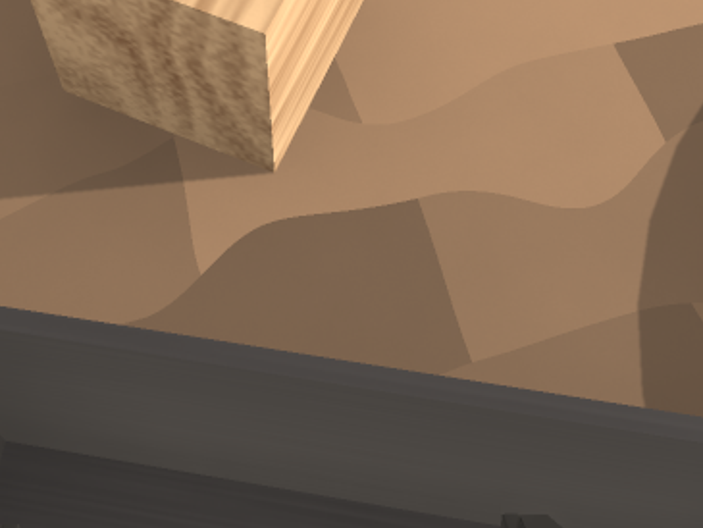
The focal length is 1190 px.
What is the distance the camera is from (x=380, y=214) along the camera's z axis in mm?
266

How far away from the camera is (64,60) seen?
10.33 inches

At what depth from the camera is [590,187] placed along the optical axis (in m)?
0.27

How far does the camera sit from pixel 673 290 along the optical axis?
0.854ft

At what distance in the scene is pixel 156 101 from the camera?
0.26 metres

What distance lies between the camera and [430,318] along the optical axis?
256mm

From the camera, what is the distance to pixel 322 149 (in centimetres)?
27.2

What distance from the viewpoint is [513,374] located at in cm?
25.2

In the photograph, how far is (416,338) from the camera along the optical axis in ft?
0.83
